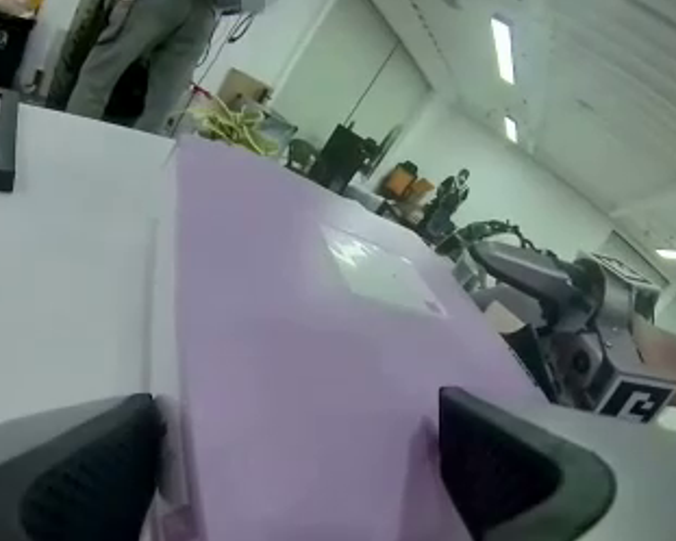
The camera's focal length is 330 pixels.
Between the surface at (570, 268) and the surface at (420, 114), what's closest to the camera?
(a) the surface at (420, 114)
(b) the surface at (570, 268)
(b) the surface at (570, 268)
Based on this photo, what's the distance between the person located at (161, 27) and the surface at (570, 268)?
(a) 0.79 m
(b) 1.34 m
(b) 1.34 m
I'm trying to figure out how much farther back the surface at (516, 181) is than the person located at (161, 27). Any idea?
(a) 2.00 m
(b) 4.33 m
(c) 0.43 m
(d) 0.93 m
(b) 4.33 m
